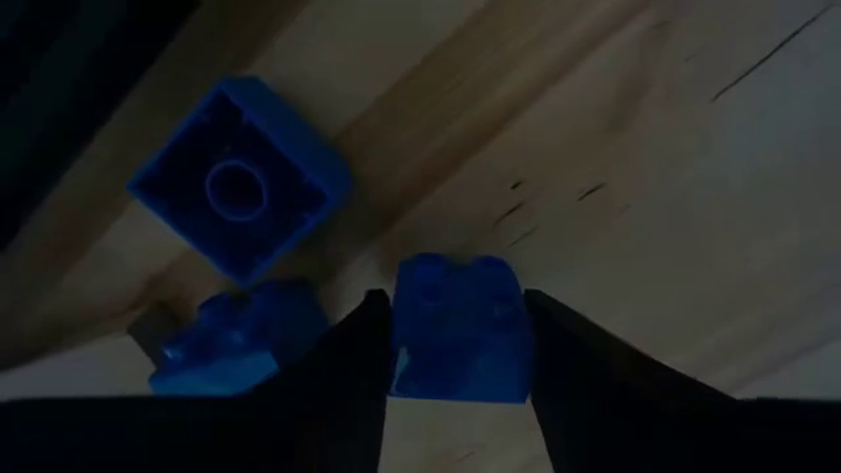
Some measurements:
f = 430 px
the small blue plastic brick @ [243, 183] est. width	31 mm
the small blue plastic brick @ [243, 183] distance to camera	92 mm
